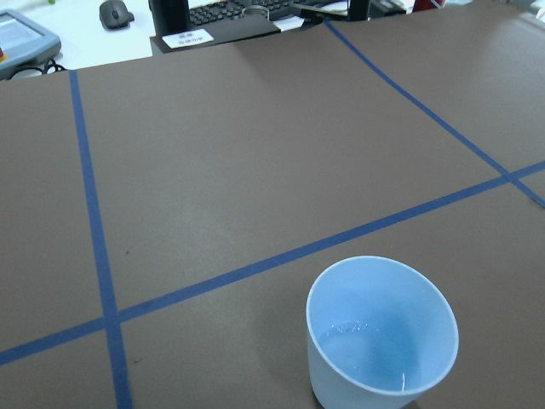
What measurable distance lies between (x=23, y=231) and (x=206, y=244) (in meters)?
0.162

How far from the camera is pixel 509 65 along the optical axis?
584 mm

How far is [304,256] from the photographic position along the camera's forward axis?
332 mm

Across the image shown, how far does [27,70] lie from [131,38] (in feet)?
0.712

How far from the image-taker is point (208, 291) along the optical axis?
30.6 centimetres

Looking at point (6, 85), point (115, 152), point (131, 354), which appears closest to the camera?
point (131, 354)

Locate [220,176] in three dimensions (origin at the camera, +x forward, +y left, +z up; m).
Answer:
(0.399, 0.052, 0.027)

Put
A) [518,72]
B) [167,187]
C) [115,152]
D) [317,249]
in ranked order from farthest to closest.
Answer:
[518,72], [115,152], [167,187], [317,249]

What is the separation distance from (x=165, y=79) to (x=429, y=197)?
368 mm

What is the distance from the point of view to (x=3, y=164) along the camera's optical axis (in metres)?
0.405

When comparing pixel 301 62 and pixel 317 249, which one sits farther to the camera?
pixel 301 62

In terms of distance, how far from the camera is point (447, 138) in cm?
45.4

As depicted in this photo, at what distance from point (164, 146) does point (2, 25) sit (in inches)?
25.28

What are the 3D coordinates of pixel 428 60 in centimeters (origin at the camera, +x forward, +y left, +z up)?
(58.6, -23.3, 21.2)

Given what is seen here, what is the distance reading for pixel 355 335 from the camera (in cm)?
26.6

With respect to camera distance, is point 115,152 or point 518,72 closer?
point 115,152

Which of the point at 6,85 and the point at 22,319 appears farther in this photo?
the point at 6,85

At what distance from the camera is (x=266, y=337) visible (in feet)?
0.922

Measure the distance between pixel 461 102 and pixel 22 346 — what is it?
0.532 metres

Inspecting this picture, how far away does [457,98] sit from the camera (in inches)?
20.30

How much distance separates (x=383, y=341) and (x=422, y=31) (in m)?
0.582

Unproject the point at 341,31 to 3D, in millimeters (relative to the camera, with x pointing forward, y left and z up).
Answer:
(649, -113, 283)

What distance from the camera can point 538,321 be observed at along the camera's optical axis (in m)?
0.296
